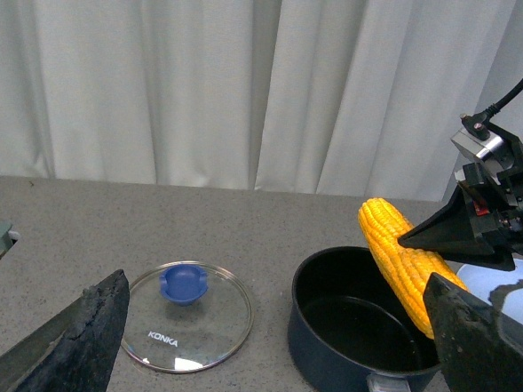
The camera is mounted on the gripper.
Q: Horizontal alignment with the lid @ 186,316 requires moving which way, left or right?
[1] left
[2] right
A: [1] left
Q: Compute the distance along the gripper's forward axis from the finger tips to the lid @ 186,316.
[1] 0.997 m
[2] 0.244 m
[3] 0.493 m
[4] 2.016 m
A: [2] 0.244 m
